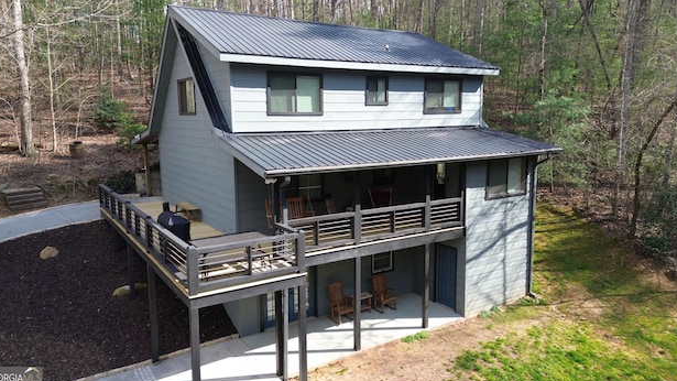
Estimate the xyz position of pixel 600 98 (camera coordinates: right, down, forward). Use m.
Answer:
(13.00, -4.56, 21.50)

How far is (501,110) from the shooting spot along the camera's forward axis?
79.8 ft

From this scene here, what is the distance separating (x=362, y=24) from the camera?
31482 millimetres

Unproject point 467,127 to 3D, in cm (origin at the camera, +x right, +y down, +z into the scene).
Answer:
(445, -219, 1493)

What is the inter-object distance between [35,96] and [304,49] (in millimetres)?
20567

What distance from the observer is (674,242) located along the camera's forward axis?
14906 millimetres

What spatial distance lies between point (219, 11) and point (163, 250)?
797 centimetres

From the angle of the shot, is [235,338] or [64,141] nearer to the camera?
[235,338]

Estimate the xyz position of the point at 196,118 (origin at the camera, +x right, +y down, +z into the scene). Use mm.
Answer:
(-4005, -2032, 12136)

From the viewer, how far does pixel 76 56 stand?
111 ft

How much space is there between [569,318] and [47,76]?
1123 inches

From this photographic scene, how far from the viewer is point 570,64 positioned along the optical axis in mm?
19728

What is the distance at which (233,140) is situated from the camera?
10080 mm

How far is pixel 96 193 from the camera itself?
19476 millimetres

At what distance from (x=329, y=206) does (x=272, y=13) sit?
99.3 ft

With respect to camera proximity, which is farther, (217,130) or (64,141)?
(64,141)

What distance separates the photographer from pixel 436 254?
45.0 ft

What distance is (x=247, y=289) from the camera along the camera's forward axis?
315 inches

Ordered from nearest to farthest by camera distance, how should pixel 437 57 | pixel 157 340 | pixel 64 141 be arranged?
pixel 157 340 < pixel 437 57 < pixel 64 141

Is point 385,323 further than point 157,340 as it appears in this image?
Yes

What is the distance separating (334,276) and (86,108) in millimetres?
22284

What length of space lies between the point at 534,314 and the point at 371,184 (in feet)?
20.2

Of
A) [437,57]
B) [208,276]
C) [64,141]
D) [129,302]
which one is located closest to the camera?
[208,276]
